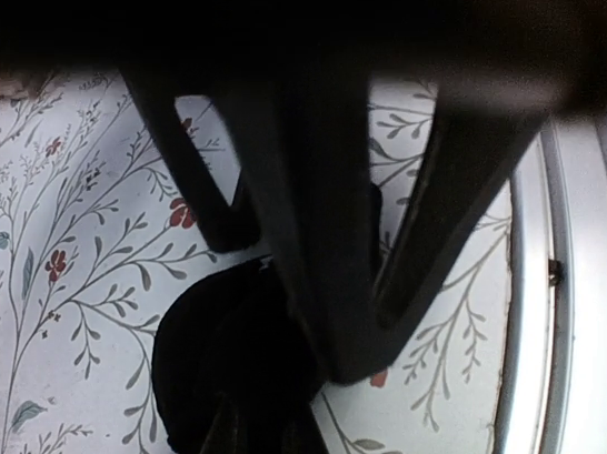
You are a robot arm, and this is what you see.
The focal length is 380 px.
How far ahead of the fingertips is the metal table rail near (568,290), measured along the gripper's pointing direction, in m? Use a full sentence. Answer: Along the tool axis, the metal table rail near (568,290) sits beyond the tool tip by 0.011m.
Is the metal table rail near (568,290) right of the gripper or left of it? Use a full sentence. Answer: The lateral correction needed for the metal table rail near (568,290) is to the right.
